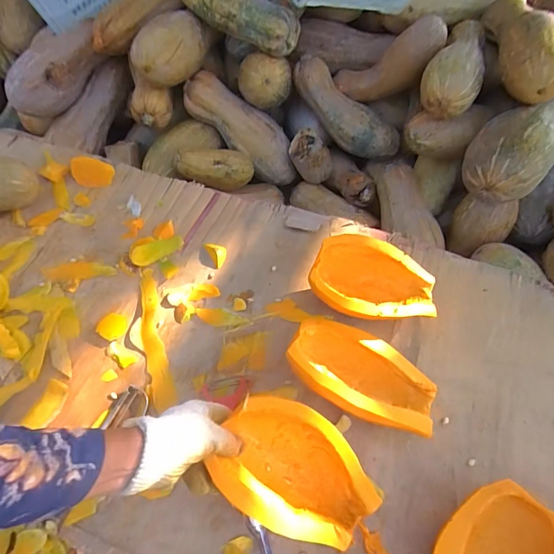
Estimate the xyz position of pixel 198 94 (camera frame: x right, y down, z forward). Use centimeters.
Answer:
(-18.7, -43.3, 88.1)

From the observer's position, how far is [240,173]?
0.919 m

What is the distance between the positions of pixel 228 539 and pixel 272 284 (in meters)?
0.358

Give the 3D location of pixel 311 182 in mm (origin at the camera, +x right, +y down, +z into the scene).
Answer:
(94, -257, 1013)

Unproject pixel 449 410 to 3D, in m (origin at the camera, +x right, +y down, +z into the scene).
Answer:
(0.246, 0.190, 0.529)

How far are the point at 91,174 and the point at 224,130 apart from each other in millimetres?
360

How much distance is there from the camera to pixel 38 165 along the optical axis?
2.484ft

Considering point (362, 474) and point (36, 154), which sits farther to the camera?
point (36, 154)

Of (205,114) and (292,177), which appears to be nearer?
(205,114)

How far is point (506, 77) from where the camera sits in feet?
2.367

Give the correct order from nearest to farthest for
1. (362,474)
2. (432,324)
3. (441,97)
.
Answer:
(362,474) → (432,324) → (441,97)

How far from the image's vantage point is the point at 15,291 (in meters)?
0.625

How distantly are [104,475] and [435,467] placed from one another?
40.6cm

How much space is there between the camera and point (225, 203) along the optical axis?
704 millimetres

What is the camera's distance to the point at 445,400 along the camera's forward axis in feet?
1.760

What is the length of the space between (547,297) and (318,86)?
0.676 metres

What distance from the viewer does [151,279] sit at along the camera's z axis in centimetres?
63.2

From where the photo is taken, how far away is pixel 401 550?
0.453 meters

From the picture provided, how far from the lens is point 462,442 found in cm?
50.6

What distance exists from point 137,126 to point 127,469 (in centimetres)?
95.7

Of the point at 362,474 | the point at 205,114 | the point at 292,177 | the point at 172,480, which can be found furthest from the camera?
the point at 292,177

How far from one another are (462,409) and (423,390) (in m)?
0.081

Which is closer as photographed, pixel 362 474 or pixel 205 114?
pixel 362 474
